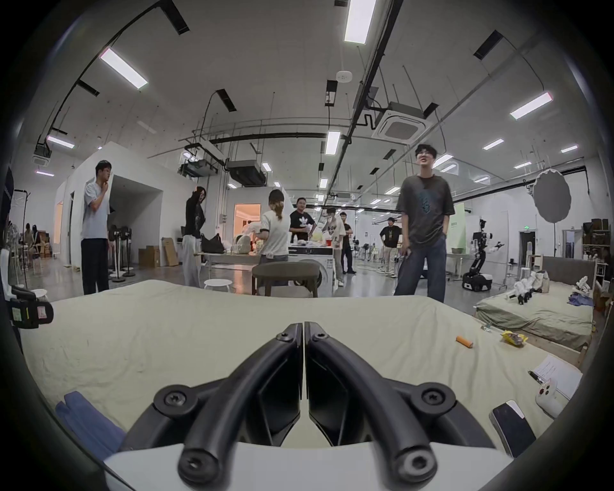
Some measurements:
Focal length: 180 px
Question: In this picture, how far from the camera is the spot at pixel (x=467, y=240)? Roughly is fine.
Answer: 368 cm.

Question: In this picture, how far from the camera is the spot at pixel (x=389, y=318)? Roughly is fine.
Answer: 72 cm.

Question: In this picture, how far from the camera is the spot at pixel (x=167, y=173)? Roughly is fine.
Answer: 437 cm.

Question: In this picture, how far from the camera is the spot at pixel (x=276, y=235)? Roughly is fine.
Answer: 184 cm.

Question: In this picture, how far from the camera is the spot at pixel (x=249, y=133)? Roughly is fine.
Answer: 602 cm.

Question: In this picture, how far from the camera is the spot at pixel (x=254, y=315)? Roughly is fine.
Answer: 75 cm.

